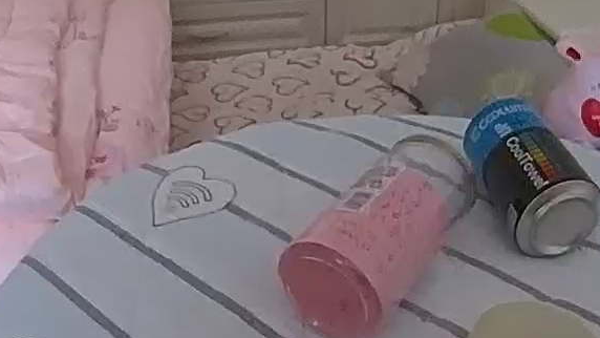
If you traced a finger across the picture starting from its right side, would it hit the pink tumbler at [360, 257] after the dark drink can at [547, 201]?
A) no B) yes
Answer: B)
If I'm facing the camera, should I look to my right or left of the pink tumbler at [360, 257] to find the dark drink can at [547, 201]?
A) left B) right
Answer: A)
